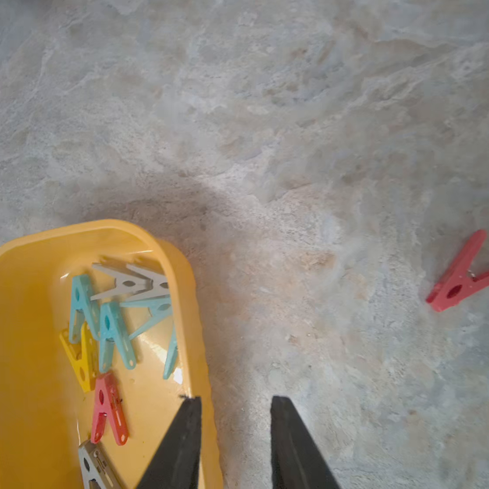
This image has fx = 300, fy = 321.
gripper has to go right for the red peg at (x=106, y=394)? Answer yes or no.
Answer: No
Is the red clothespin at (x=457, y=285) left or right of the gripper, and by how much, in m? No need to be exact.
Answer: 0.14m right
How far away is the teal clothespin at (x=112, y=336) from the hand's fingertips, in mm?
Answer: 184mm
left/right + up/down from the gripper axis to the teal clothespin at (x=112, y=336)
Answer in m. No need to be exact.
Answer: 0.10m left / 0.09m down
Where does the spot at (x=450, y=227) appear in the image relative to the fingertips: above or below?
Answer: Above
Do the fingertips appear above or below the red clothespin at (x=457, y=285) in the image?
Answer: Below
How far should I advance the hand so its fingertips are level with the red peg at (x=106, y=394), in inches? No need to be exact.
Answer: 4in
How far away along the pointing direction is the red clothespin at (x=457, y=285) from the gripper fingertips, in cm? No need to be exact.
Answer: 10cm
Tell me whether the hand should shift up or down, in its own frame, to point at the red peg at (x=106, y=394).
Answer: Down
